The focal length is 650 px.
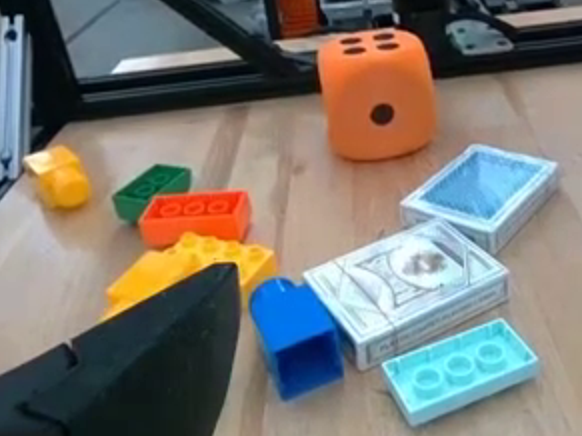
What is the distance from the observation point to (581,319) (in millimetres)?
311

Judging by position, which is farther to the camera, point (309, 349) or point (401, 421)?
point (309, 349)

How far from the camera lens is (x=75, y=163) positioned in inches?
19.78

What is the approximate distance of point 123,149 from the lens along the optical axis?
1.902ft

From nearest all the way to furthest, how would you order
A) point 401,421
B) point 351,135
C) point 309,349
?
1. point 401,421
2. point 309,349
3. point 351,135

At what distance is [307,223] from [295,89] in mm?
229

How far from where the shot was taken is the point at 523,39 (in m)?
0.61

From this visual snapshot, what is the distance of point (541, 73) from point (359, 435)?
42.7 centimetres

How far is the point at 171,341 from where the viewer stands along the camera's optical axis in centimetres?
8.2

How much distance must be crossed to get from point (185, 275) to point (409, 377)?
0.444 ft

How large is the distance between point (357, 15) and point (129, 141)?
171.1 cm

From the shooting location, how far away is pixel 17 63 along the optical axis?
588mm

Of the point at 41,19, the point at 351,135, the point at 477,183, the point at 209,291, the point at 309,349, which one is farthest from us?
the point at 41,19

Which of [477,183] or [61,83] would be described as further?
[61,83]

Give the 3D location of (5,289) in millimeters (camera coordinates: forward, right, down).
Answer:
(427, -173, 42)

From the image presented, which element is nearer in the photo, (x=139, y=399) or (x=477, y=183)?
(x=139, y=399)

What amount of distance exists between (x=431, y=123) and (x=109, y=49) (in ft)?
10.13

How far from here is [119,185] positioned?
52.4cm

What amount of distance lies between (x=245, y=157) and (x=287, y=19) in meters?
2.18

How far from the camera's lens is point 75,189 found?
1.620ft

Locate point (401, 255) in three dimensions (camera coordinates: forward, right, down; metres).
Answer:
(0.351, 0.061, 0.020)

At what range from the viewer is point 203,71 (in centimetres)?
66.0

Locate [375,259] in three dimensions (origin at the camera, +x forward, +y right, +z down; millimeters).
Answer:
(354, 47, 22)
